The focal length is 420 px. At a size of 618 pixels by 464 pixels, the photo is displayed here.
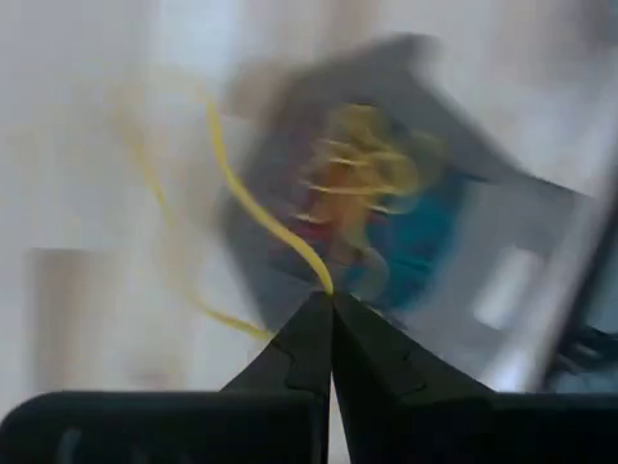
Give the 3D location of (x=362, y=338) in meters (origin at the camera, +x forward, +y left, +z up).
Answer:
(0.079, -0.010, -0.020)

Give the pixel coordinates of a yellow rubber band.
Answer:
(216, 141)

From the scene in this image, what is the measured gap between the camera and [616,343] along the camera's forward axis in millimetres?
487

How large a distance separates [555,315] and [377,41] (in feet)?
1.191

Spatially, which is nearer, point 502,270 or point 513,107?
point 502,270

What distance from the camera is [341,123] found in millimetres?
261

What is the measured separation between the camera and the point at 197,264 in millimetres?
251

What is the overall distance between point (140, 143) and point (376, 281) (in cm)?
18.4

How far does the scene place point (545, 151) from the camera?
1.194ft

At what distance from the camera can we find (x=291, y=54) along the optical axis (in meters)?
0.236

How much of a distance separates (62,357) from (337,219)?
182mm

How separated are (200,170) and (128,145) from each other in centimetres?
4.0

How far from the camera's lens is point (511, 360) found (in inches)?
17.83

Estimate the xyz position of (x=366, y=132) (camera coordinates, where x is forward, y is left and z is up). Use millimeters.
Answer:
(268, -36, 63)

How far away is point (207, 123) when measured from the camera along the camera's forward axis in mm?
226

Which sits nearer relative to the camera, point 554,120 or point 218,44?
point 218,44

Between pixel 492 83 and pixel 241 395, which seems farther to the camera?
pixel 492 83

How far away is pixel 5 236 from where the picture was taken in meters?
0.198
